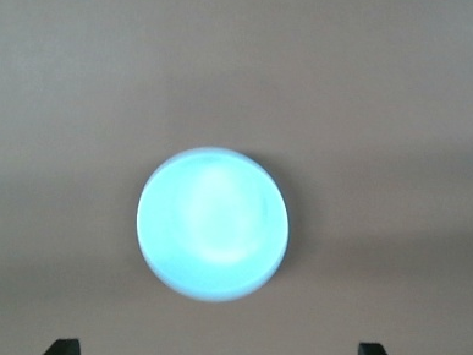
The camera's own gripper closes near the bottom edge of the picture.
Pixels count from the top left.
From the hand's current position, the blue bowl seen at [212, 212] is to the left.
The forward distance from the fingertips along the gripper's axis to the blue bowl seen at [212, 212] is 250 mm.
